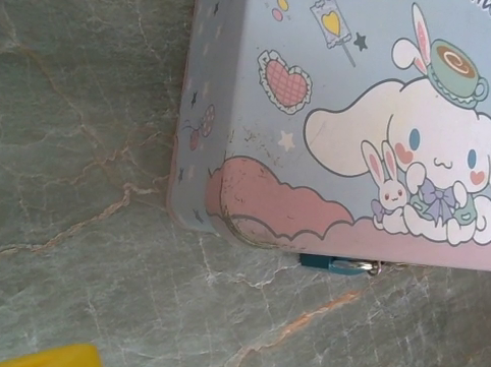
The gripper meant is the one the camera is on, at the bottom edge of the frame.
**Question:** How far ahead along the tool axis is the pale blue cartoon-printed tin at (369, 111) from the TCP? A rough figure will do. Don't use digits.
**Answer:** Three inches.

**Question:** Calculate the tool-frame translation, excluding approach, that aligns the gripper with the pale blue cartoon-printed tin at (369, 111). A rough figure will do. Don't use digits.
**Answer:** Right: one inch, up: two inches.

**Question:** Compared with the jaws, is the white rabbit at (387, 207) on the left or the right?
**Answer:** Right.

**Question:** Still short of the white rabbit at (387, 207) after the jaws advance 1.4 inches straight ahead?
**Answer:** Yes.

